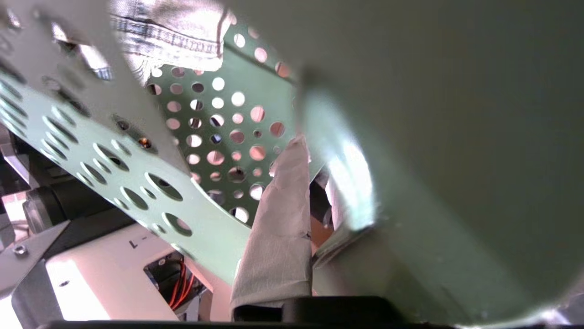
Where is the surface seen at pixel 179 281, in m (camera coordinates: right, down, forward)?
(-0.149, 0.150, 0.394)

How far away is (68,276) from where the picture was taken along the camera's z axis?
0.344m

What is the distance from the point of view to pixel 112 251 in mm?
376

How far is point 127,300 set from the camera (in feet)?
1.138

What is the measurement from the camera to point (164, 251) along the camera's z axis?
0.399m

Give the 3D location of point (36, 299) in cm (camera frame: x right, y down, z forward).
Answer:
(-27.9, 14.4, 32.3)

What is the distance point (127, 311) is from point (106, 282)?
0.145ft

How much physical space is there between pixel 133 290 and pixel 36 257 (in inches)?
4.62

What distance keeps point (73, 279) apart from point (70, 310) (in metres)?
0.033

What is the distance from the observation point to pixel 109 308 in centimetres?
33.5

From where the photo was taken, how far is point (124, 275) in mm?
363

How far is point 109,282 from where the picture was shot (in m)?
0.352

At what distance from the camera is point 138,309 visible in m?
0.345

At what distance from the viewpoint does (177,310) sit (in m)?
0.374

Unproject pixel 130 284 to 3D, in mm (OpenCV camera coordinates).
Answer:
(-195, 141, 359)
